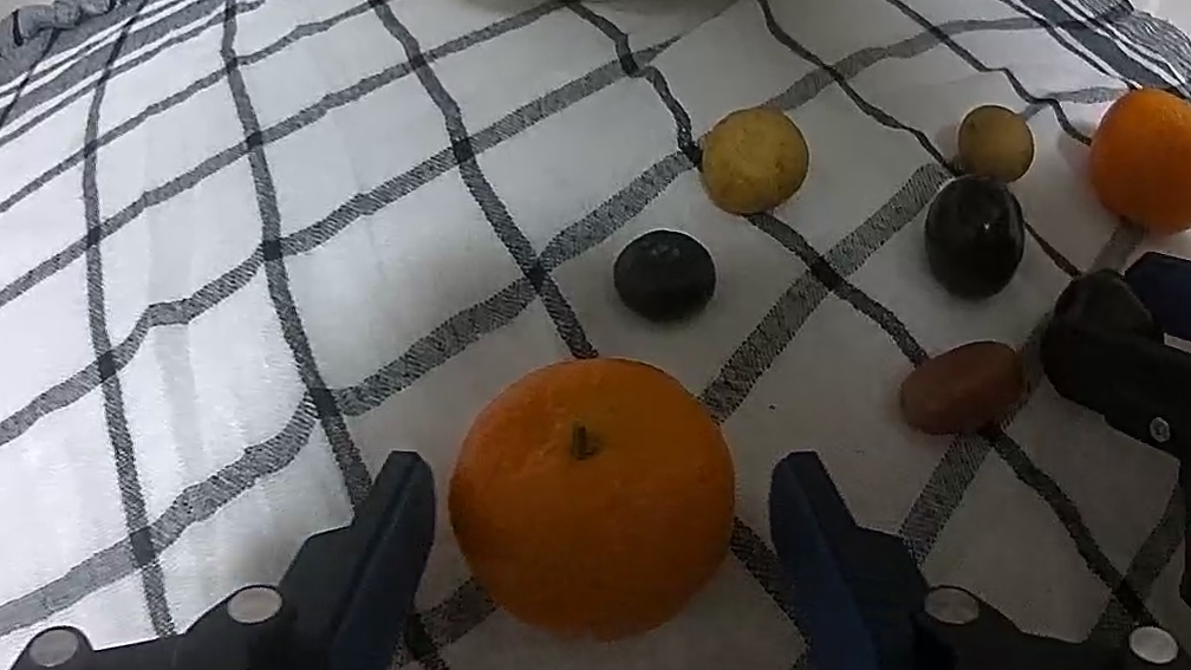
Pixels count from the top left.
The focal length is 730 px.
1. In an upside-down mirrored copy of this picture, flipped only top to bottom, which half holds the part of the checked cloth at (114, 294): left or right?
left
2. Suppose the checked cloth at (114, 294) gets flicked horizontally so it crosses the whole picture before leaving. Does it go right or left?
right
